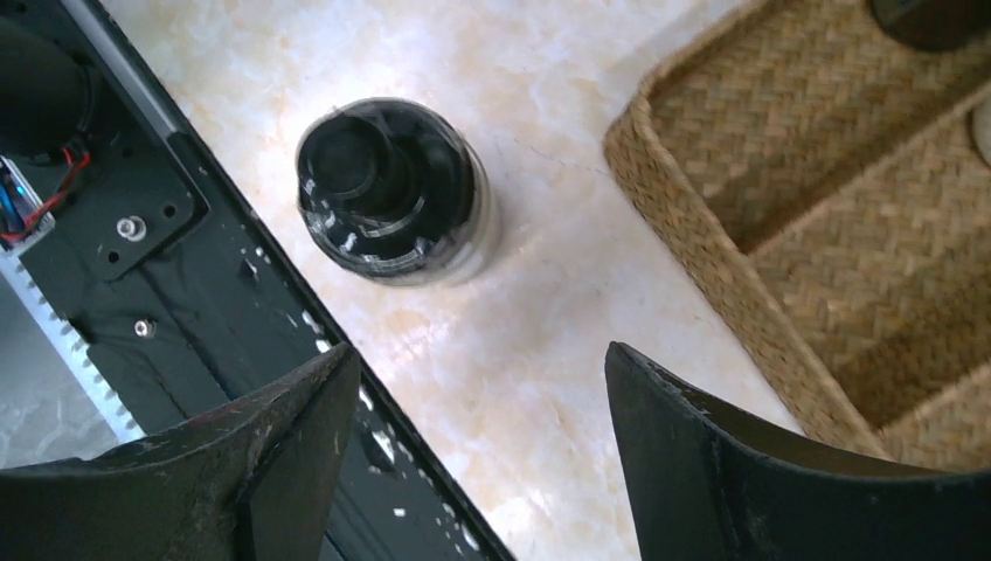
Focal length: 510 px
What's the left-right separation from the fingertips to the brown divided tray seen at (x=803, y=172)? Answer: Should be 158 mm right.
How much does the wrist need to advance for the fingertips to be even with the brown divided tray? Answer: Something like 123 mm.
